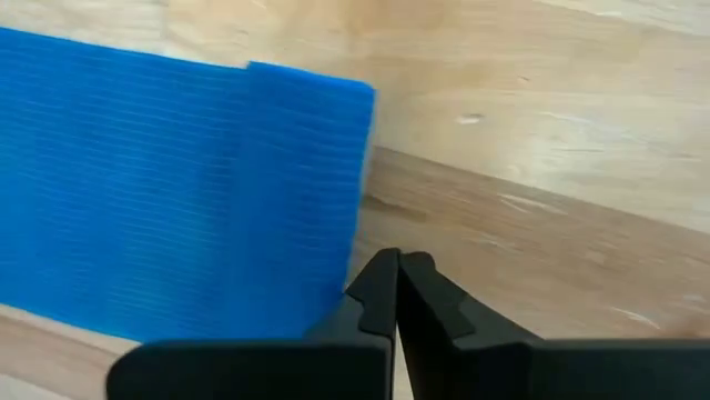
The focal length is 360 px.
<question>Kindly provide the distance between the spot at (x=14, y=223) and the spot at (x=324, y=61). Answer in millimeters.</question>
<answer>125</answer>
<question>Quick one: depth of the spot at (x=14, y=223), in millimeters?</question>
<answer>126</answer>
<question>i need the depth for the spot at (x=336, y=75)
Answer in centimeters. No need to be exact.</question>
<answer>10</answer>
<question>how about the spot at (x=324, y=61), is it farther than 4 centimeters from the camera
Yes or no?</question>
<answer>yes</answer>
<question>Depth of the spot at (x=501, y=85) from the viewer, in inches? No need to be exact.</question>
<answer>4</answer>
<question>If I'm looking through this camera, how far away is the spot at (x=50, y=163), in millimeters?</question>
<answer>119</answer>
